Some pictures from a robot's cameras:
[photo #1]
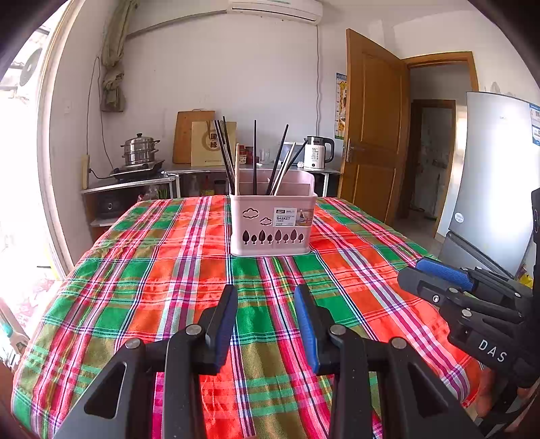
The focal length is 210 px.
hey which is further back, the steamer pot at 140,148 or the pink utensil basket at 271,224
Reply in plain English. The steamer pot, by depth.
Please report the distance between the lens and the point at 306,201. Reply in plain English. The point at 306,201 sits about 0.34 m away.
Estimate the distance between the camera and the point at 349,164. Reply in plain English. 1.39 m, roughly.
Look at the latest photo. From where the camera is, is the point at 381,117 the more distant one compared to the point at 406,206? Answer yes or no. No
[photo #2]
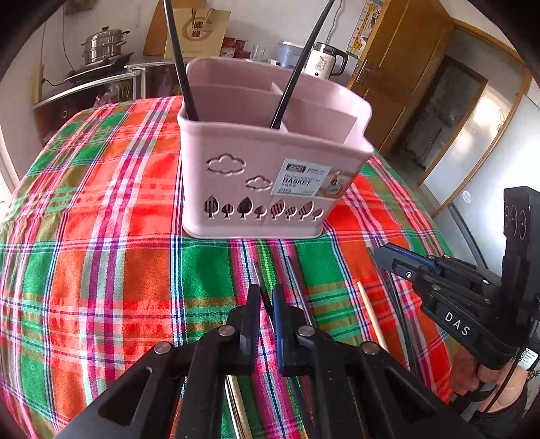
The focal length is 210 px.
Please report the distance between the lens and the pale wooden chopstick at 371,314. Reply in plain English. It's 0.18 m away.
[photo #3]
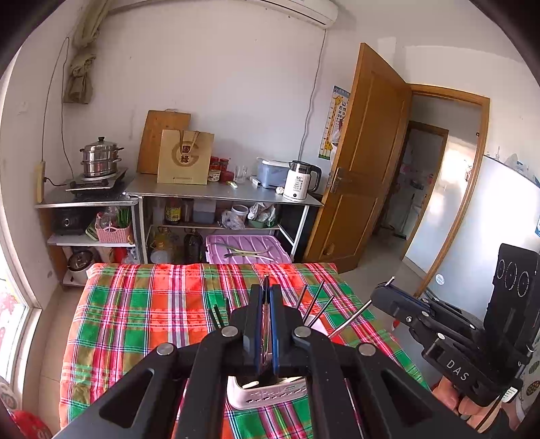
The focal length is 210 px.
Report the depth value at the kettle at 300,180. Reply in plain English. Looks like 1.24 m.
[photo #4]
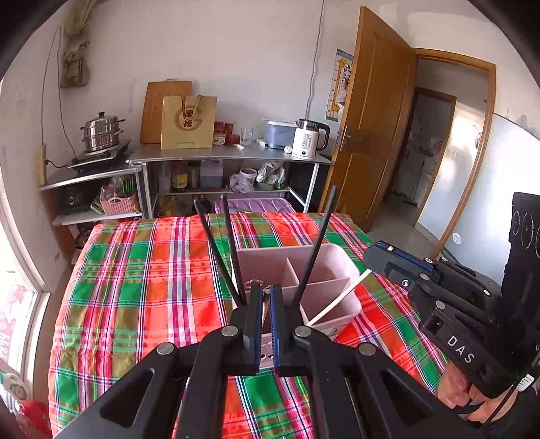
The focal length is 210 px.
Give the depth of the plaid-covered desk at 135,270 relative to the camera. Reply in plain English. About 0.34 m.
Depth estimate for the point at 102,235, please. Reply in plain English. Somewhere near 0.39 m.
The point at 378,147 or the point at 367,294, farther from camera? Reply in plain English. The point at 378,147 is the farther one.
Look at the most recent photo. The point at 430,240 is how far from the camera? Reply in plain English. Depth: 2.19 m.
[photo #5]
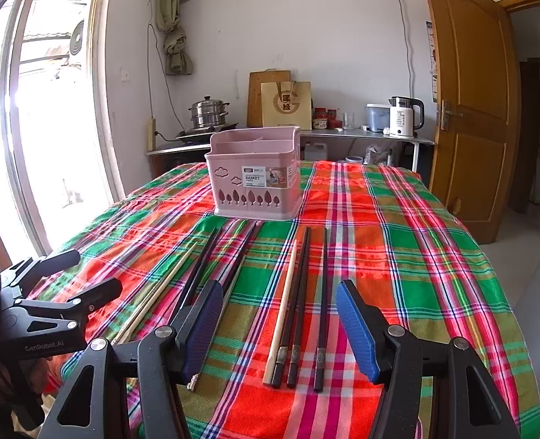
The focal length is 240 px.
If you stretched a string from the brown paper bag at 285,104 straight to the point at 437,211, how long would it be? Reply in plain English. Just about 1.23 m.
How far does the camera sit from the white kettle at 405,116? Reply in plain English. The depth is 1.03 m.
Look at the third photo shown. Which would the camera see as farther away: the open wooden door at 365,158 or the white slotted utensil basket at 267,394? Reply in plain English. The open wooden door is the more distant one.
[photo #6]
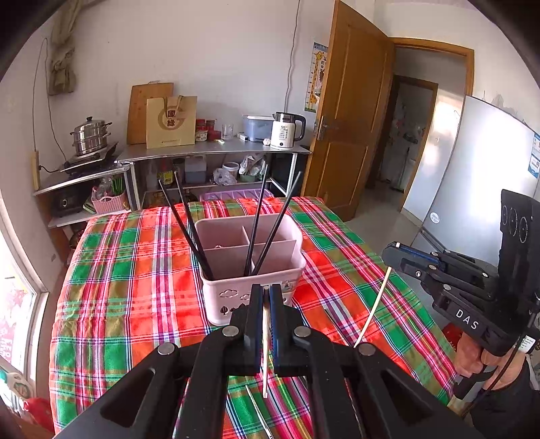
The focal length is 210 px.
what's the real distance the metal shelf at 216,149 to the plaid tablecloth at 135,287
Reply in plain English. They're about 0.98 m apart.
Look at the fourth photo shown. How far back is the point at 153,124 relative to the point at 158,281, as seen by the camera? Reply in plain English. By about 0.73 m.
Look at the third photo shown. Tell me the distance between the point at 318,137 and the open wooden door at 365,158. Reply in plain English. Best guess: 0.46 m.
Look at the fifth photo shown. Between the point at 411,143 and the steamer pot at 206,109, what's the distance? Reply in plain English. Estimated: 1.29 m.
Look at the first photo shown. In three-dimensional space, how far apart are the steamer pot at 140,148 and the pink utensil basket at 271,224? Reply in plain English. It comes to 1.30 m.
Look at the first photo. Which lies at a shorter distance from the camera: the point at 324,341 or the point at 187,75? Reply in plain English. The point at 324,341.
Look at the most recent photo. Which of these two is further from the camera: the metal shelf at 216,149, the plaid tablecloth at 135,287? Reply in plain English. The metal shelf, it's more distant.
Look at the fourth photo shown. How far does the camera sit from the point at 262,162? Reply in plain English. About 1.46 m from the camera.
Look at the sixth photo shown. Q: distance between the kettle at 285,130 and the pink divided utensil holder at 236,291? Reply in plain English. About 1.14 m, straight-line.
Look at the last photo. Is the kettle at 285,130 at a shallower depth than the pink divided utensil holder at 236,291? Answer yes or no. No
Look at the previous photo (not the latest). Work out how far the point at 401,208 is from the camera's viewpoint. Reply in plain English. About 0.38 m from the camera.
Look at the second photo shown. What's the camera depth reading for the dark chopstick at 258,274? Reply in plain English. 0.18 m, roughly.
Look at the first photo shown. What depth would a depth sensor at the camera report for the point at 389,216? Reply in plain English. It's 1.81 m away.
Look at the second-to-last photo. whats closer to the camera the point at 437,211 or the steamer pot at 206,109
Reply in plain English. The point at 437,211 is closer.
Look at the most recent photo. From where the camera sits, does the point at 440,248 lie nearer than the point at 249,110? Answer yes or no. Yes
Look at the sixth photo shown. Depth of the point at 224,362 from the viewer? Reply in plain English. 0.06 m or so.
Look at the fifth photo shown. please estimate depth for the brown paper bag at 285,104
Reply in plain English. Close to 1.34 m.
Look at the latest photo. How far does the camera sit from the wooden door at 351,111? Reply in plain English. Depth: 1.26 m.
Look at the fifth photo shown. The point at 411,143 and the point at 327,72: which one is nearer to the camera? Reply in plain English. The point at 411,143 is nearer the lens.
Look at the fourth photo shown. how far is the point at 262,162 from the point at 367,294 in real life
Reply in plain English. Roughly 1.28 m in a straight line.
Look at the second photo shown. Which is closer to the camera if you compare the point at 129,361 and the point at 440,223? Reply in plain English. the point at 129,361
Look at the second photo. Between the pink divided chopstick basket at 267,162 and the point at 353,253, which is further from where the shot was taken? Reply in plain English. The point at 353,253, it's more distant.
